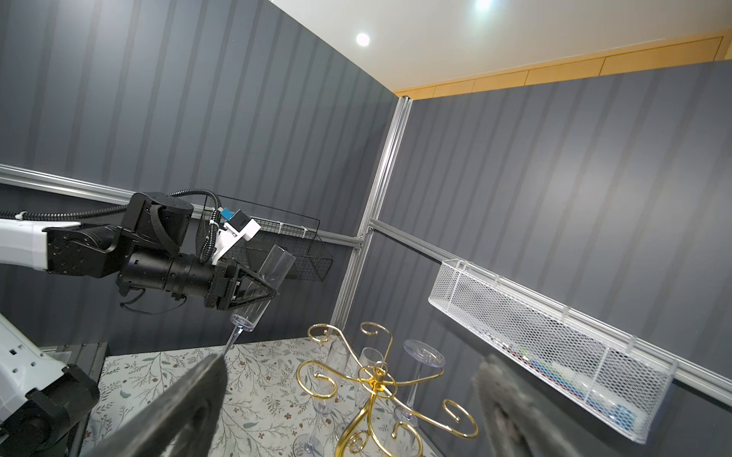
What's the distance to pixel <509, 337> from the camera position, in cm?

about 54.4 cm

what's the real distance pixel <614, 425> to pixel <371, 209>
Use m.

about 0.808 m

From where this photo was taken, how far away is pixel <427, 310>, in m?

about 0.804 m

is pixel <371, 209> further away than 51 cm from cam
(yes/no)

yes

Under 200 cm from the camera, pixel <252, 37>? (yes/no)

yes

